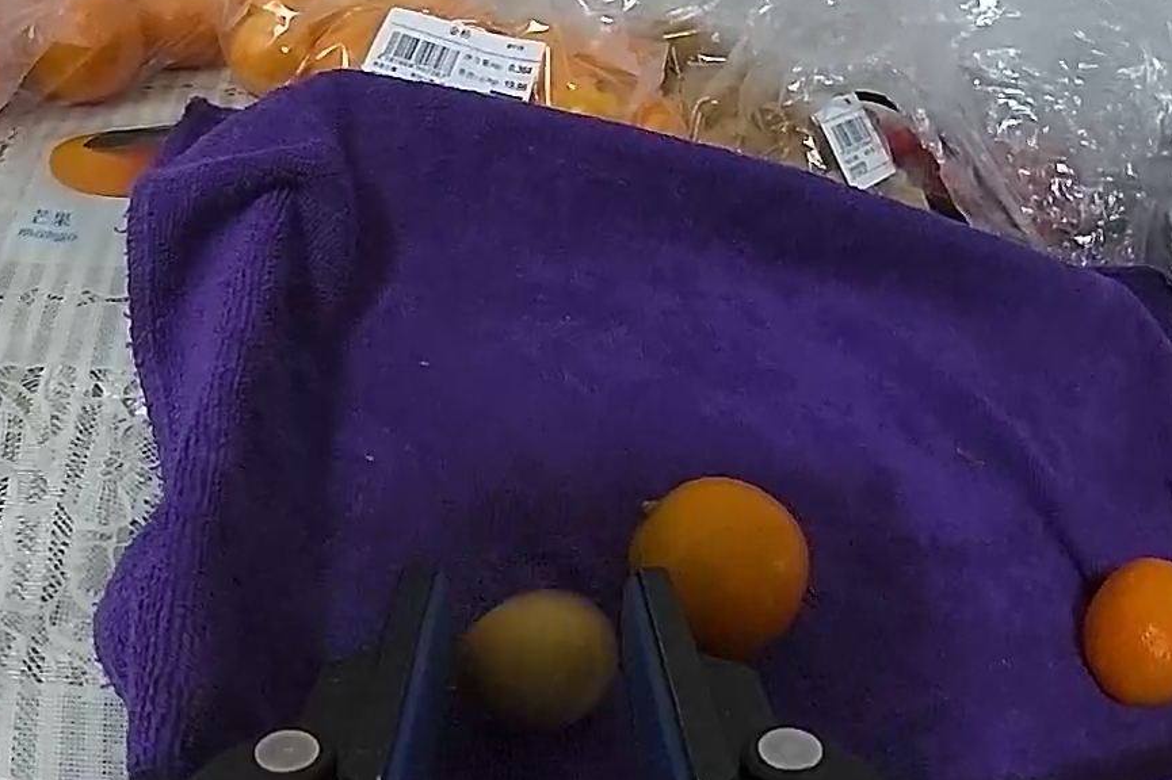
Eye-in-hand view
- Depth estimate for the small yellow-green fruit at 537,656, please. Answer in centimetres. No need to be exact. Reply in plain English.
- The small yellow-green fruit at 537,656 is at a depth of 13 centimetres.
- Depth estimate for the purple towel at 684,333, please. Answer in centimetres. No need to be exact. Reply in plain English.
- The purple towel at 684,333 is at a depth of 23 centimetres.
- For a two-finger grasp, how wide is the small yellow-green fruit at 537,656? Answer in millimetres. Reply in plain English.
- The span of the small yellow-green fruit at 537,656 from edge to edge is 24 millimetres.
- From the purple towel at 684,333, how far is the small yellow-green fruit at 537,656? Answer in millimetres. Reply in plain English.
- Going straight from the purple towel at 684,333 to the small yellow-green fruit at 537,656 covers 123 millimetres.
